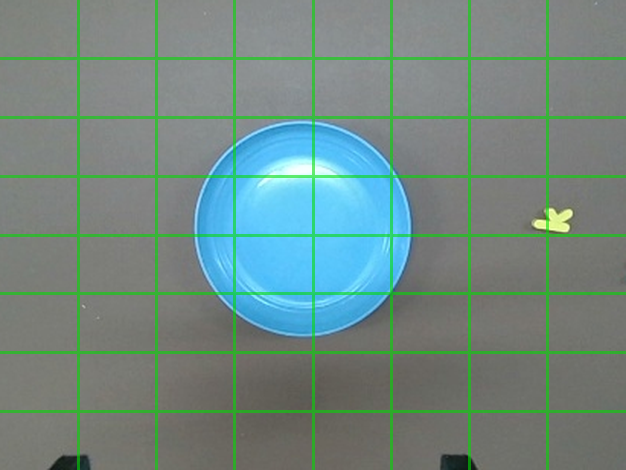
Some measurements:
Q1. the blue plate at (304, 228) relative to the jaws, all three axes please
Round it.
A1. Right: 1 cm / up: 4 cm / forward: 40 cm

